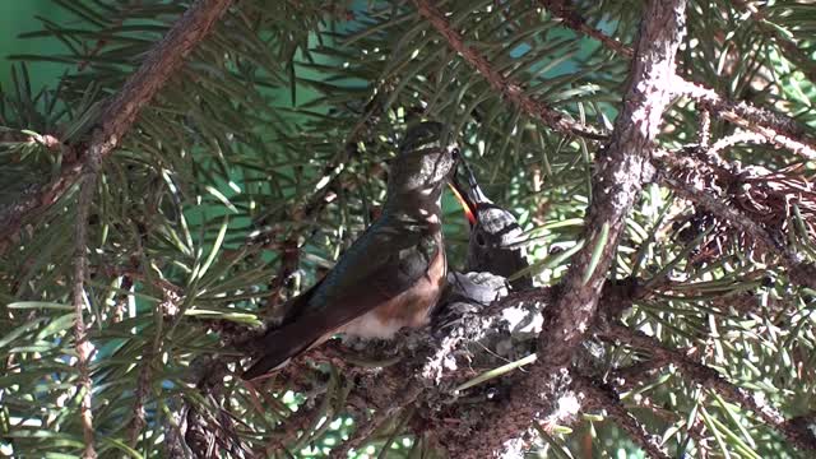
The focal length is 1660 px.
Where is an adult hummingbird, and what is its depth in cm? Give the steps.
Position in the image: (376, 263)
Opposite edges: (254, 378), (453, 148)
Apparent size = √((453 − 254)² + (378 − 148)²) = 304 px
Physical size ≈ 7.0 cm
Distance from the camera = focal length × physical size ÷ apparent size = 1660 × 7.0 ÷ 304 = 38.2 cm
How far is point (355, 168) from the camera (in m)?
0.387
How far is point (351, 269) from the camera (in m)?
0.374
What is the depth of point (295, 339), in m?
0.319
